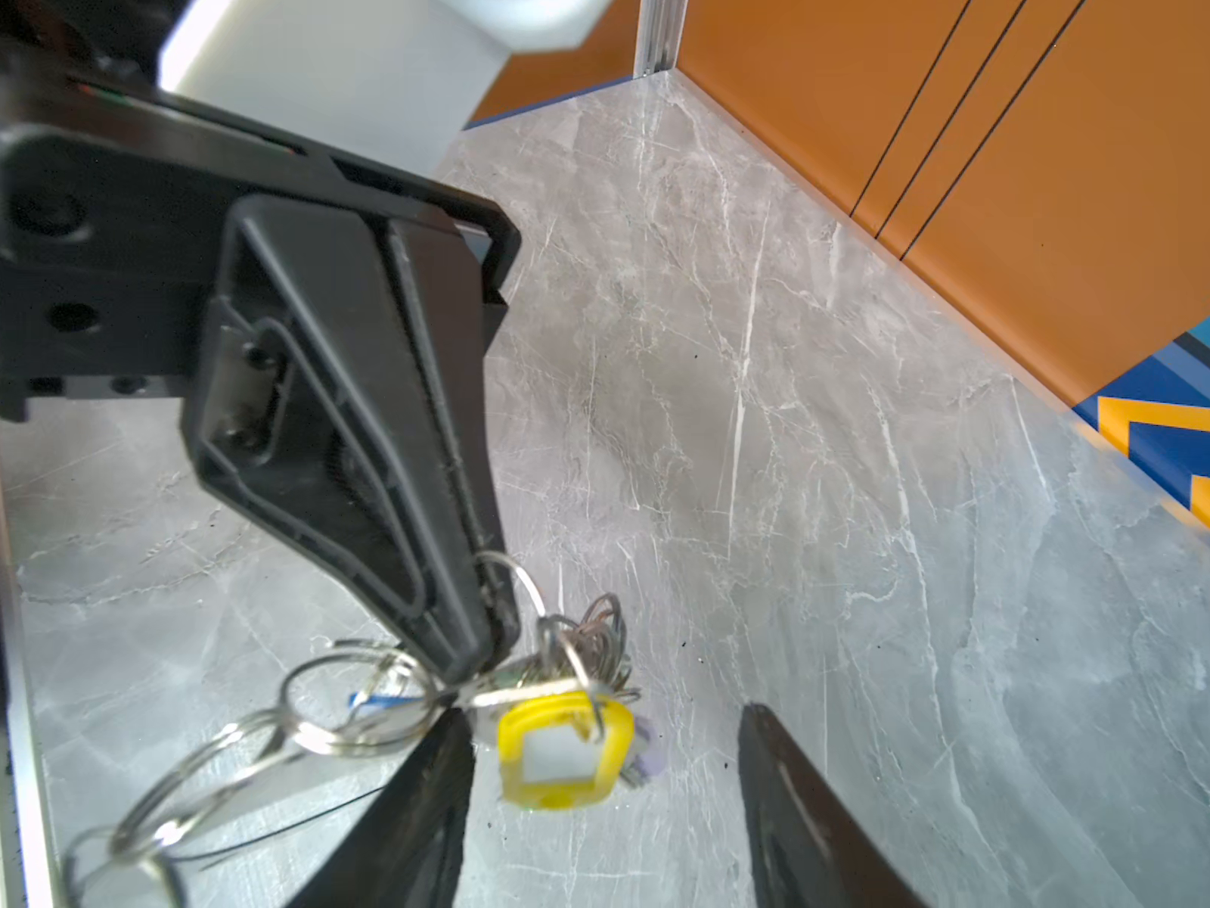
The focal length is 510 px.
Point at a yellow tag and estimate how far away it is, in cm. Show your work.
Location: (558, 767)
Edges: (498, 750), (628, 750)
Span in the image = 628 − 498 = 130 px
Physical span ≈ 2.0 cm
Distance from the camera = focal length × physical span ÷ span in the image = 510 × 2.0 ÷ 130 = 7.8 cm
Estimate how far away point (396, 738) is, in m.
0.080
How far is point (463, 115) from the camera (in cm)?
11.1
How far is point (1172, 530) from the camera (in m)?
0.389
